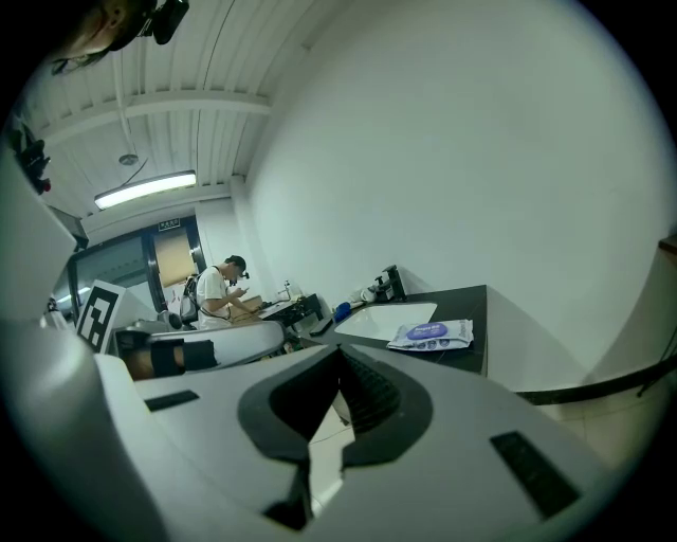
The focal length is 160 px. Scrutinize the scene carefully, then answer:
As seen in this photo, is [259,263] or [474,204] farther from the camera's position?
[259,263]

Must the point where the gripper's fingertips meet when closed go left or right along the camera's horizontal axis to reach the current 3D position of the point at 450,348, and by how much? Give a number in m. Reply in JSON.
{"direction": "right", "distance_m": 0.285}

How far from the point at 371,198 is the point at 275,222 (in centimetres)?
128.5

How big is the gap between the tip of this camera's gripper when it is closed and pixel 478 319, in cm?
52.5

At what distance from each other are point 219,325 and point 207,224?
1848 mm

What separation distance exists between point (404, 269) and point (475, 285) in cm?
35.1

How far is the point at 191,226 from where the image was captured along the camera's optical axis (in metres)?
2.138

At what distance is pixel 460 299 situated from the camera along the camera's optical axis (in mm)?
546

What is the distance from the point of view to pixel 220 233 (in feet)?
7.281

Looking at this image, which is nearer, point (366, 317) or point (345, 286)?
point (366, 317)

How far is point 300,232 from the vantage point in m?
1.409

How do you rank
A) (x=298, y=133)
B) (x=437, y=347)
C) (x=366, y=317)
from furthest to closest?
(x=298, y=133) > (x=366, y=317) > (x=437, y=347)

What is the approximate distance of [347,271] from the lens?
1120 millimetres

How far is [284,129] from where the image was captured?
1205 millimetres

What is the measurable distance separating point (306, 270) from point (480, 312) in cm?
134.8

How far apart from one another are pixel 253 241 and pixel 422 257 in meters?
2.312

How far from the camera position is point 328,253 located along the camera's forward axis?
121.3cm

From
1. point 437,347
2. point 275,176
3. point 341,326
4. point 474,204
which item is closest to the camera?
point 437,347

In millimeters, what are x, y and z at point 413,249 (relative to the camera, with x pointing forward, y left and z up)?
(749, -368, 92)

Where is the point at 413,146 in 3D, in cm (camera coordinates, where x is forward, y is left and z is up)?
(59.2, -34.0, 55.7)

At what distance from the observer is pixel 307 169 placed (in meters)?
1.133

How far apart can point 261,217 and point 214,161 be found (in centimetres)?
119.9

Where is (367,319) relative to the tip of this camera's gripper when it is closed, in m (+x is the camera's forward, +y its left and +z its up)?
(0.775, -0.171, -0.240)

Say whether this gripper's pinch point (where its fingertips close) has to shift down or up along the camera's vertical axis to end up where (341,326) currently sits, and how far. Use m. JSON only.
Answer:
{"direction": "down", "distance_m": 0.249}

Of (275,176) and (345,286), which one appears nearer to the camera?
(345,286)

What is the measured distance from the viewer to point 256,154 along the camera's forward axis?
1.738 meters

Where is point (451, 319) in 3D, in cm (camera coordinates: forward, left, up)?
(45.8, -37.5, -17.2)
